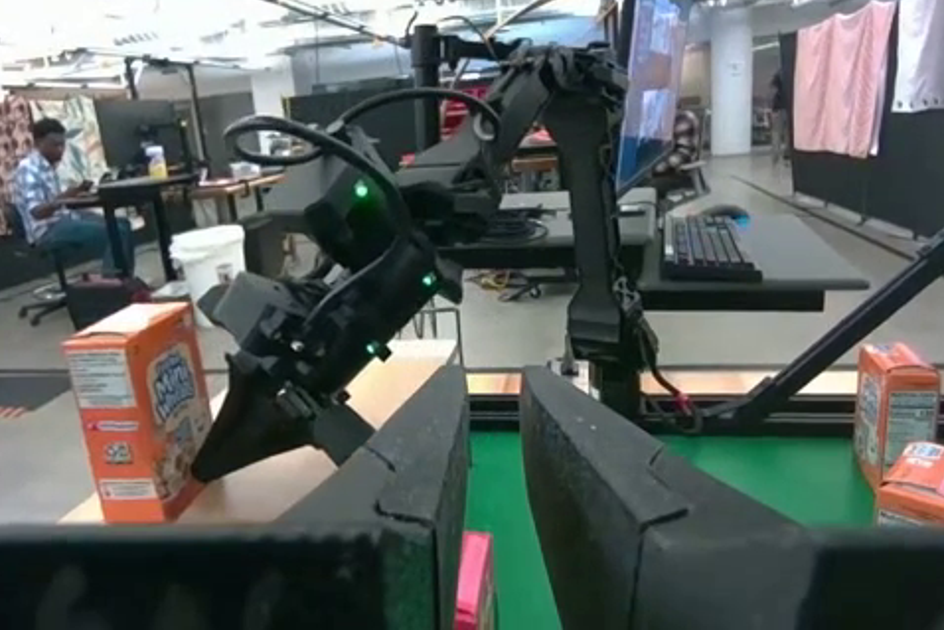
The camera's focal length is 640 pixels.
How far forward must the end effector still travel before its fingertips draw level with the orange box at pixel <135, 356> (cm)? The orange box at pixel <135, 356>: 23.3 cm.
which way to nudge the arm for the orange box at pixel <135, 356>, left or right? Left, judging by the image.
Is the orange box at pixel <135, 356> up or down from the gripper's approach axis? It's down in the gripper's frame.
